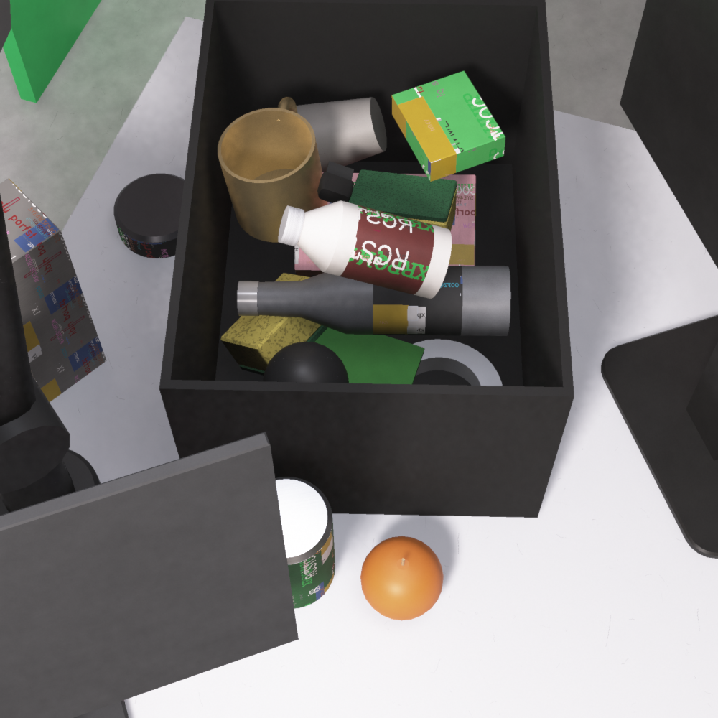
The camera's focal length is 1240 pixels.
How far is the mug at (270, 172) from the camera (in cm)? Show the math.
Physical size ~ 8.2 cm
Opposite edges: (227, 186), (318, 158)
Size in the image = sqrt((318 - 227)**2 + (186 - 158)**2) = 95 px
Depth = focal length * physical size / size in the image = 1240 * 8.2 / 95 = 107.0 cm
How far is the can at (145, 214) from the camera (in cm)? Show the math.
Physical size ~ 8.4 cm
Opposite edges: (141, 255), (151, 174)
Size in the image = sqrt((151 - 141)**2 + (255 - 174)**2) = 82 px
Depth = focal length * physical size / size in the image = 1240 * 8.4 / 82 = 127.0 cm
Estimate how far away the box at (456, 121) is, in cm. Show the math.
Physical size ~ 7.6 cm
Opposite edges: (407, 139), (489, 110)
Size in the image = sqrt((489 - 407)**2 + (139 - 110)**2) = 87 px
Depth = focal length * physical size / size in the image = 1240 * 7.6 / 87 = 108.3 cm
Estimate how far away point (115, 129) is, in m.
2.254
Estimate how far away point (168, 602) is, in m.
0.741
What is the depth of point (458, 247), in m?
1.146
